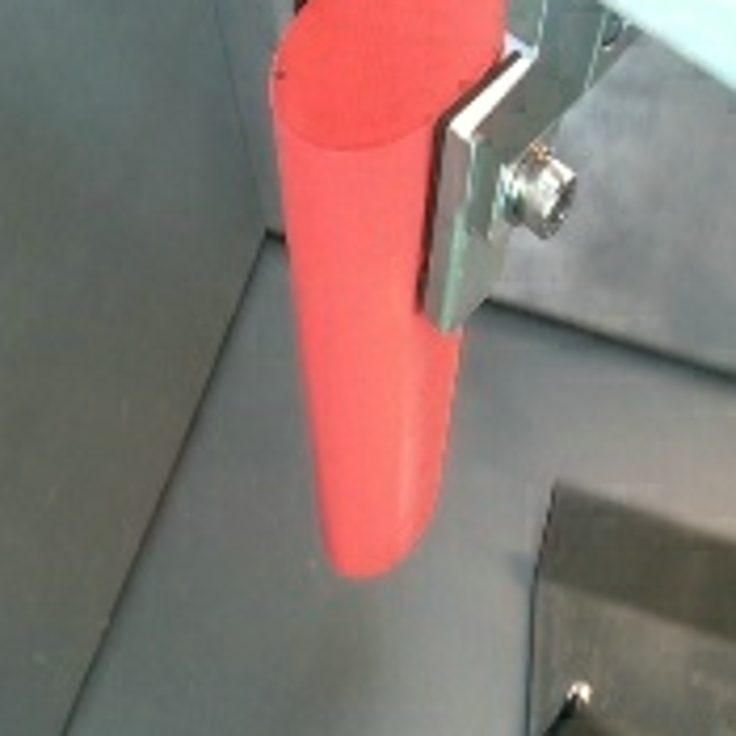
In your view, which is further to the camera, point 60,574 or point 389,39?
point 60,574

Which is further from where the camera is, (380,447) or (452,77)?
(380,447)

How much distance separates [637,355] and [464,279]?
35.5cm

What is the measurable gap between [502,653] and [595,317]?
0.194 m

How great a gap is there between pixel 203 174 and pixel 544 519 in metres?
0.267

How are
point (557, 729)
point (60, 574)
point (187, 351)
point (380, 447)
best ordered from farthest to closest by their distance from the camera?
point (187, 351) > point (60, 574) > point (557, 729) > point (380, 447)

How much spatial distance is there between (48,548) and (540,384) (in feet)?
0.978

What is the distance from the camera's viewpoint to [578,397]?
43.1cm

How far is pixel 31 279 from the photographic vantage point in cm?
31.7

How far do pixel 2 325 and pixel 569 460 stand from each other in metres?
0.318

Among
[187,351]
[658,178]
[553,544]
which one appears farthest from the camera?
[658,178]

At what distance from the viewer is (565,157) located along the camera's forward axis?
44.6 cm

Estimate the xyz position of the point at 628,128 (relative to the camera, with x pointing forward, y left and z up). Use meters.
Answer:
(0.436, -0.172, 0.119)

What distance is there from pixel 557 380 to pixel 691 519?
10.0 cm

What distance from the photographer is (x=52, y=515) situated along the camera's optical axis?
307mm

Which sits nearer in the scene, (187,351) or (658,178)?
(187,351)

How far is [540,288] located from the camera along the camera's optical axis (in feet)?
1.491

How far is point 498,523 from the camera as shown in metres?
0.380

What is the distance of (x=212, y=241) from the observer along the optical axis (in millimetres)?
424

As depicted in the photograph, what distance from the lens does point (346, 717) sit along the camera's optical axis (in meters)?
0.319

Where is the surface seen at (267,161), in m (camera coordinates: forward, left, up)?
(0.465, 0.072, 0.110)

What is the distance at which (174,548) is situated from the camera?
0.352 m

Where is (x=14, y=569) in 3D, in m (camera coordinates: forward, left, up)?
(0.289, 0.159, -0.068)
